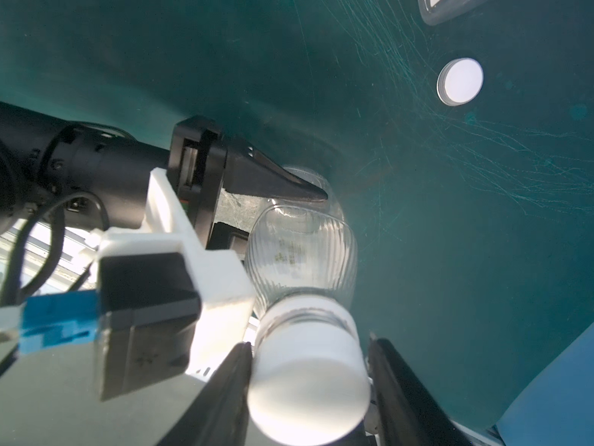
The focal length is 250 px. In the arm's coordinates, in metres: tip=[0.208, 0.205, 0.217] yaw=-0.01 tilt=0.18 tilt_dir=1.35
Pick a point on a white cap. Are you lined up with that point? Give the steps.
White cap: at (308, 378)
Where the gripper would land: (306, 204)
Error right in the picture ≈ -0.005 m
Error up in the picture ≈ 0.008 m (measured parallel to the ground, though from here the point appears below the landing spot)
Picture right, in the arm's axes = (cos(yaw), sin(yaw)) = (cos(-0.01), sin(-0.01)) = (1.000, -0.010)
Picture up, in the arm's axes = (-sin(yaw), cos(yaw)) = (0.010, 1.000)
Move = error right × picture right + error up × picture up = -0.005 × (1.000, -0.010) + 0.008 × (0.010, 1.000) = (-0.005, 0.008) m
Target = tip + move = (0.208, 0.205) + (-0.005, 0.008) = (0.203, 0.213) m
Length of the move = √((-0.005)² + 0.008²) = 0.009 m
Lined up (within 0.02 m)? 0.009 < 0.02, so yes
